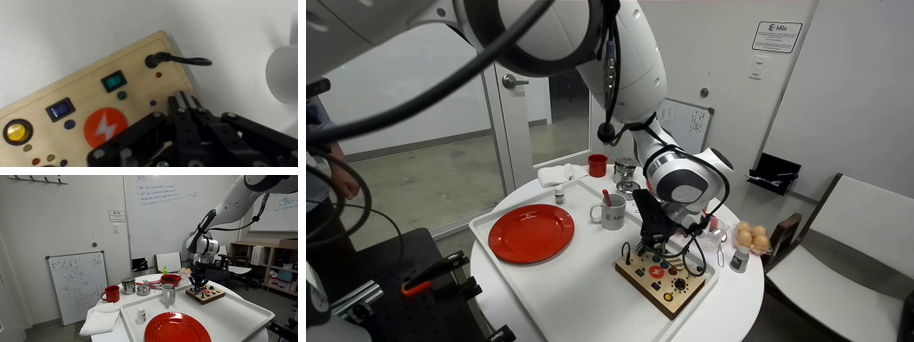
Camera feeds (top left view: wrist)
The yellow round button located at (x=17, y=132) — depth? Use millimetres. 145 mm
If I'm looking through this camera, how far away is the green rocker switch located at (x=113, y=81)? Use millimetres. 161 mm
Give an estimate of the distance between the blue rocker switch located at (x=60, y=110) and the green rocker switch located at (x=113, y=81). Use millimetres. 53 mm
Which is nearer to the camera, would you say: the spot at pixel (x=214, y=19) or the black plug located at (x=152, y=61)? the black plug located at (x=152, y=61)
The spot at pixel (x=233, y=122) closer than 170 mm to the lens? yes
